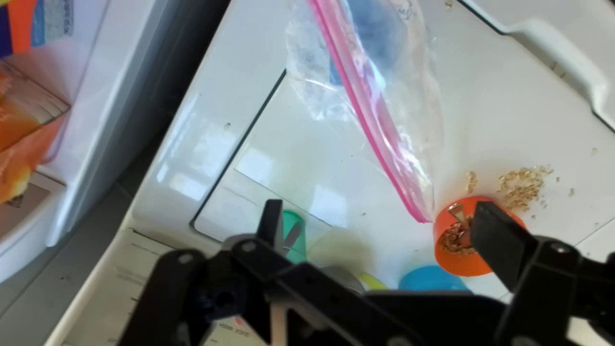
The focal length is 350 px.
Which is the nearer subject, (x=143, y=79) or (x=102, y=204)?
(x=143, y=79)

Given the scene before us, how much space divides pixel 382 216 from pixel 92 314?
15.55 inches

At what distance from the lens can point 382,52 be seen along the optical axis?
201 millimetres

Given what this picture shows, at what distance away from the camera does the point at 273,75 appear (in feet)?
1.321

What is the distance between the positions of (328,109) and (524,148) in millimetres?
252

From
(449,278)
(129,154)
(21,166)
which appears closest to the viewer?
(21,166)

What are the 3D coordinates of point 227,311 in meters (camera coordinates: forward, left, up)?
(0.115, 0.027, -0.044)

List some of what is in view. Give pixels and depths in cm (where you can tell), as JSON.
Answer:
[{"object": "orange cup", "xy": [461, 263], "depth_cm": 48.7}, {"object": "clear bag", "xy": [362, 93]}]

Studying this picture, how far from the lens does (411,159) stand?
0.239m

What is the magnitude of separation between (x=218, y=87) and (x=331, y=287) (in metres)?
0.364

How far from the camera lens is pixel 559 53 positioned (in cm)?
38.5

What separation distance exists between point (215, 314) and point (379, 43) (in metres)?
0.162

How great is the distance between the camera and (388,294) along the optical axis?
96 millimetres

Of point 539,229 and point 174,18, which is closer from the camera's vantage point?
point 174,18

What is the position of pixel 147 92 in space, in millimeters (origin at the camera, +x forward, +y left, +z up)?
(538, 248, 125)

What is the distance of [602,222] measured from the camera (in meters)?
0.496

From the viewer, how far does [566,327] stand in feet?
0.241

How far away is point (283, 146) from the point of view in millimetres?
447
